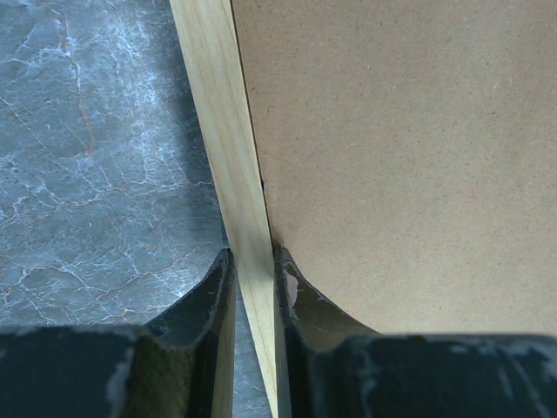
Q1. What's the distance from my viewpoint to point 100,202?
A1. Approximately 136 millimetres.

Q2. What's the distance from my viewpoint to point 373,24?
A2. Approximately 113 millimetres.

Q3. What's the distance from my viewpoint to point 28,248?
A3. Approximately 141 millimetres.

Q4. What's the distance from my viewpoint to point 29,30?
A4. Approximately 104 millimetres.

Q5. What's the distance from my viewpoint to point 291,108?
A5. Approximately 123 millimetres.

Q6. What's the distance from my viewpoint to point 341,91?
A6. Approximately 122 millimetres.

